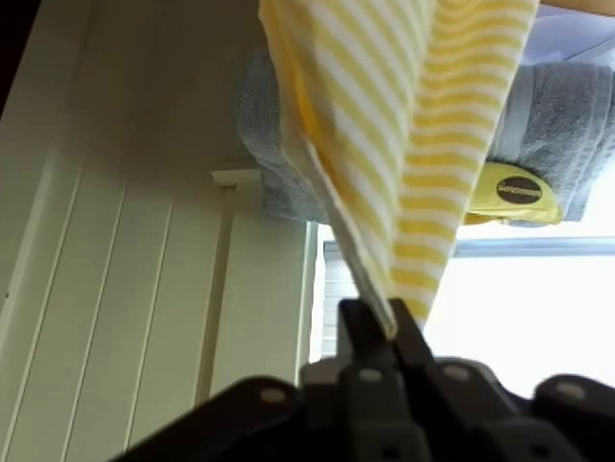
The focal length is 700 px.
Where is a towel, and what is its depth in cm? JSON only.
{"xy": [574, 109], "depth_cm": 71.8}
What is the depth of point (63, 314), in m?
1.118
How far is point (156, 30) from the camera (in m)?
1.383
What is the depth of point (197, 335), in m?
1.028
